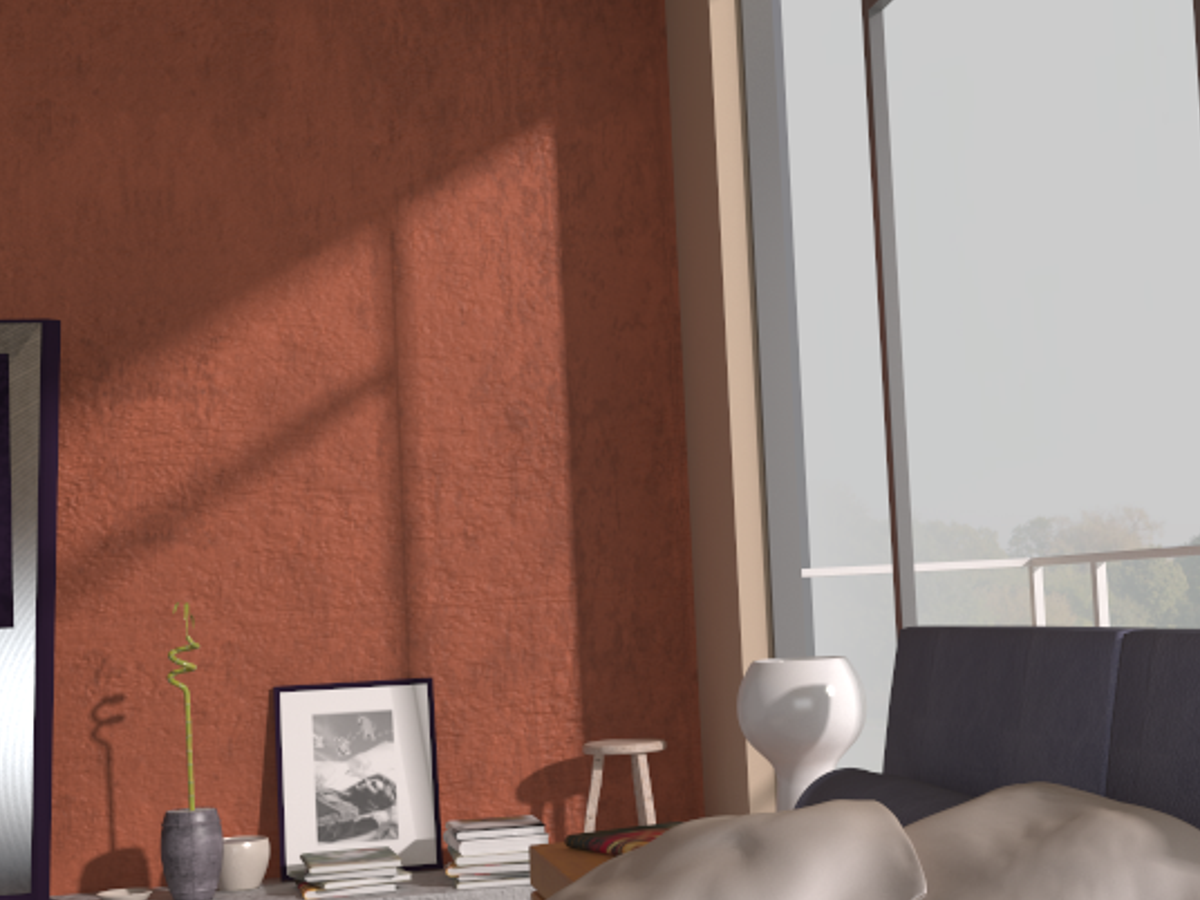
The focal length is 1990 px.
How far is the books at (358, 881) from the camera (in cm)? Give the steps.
Endpoints: (317, 884), (411, 877)
True span ≈ 25.8 cm
Span in the image = √((411 − 317)² + (884 − 877)²) = 94 px
Depth = focal length × true span / span in the image = 1990 × 25.8 / 94 = 546.2 cm
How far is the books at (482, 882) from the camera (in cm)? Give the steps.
Endpoints: (454, 882), (530, 875)
True span ≈ 21.1 cm
Span in the image = √((530 − 454)² + (882 − 875)²) = 76 px
Depth = focal length × true span / span in the image = 1990 × 21.1 / 76 = 552.5 cm
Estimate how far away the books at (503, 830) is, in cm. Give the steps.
Endpoints: (447, 835), (545, 828)
True span ≈ 27.4 cm
Span in the image = √((545 − 447)² + (835 − 828)²) = 98 px
Depth = focal length × true span / span in the image = 1990 × 27.4 / 98 = 556.4 cm
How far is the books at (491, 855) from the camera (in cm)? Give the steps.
Endpoints: (452, 857), (529, 856)
True span ≈ 21.4 cm
Span in the image = √((529 − 452)² + (857 − 856)²) = 77 px
Depth = focal length × true span / span in the image = 1990 × 21.4 / 77 = 553.1 cm
